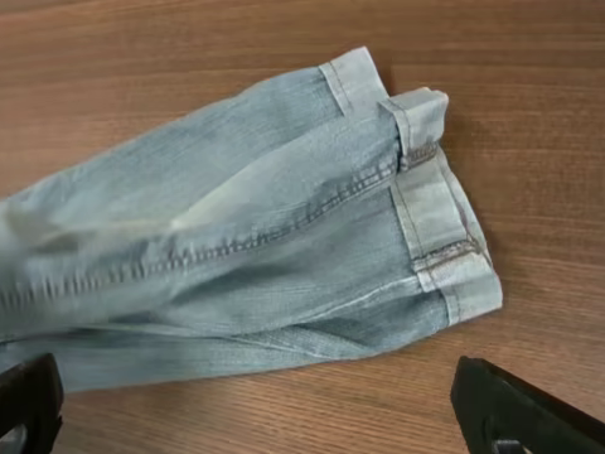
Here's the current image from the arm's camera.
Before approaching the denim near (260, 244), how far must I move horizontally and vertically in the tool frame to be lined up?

left 5 mm / down 46 mm

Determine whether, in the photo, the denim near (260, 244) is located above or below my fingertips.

above

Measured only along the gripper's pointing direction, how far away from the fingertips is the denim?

around 157 mm

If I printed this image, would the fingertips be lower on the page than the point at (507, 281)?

yes

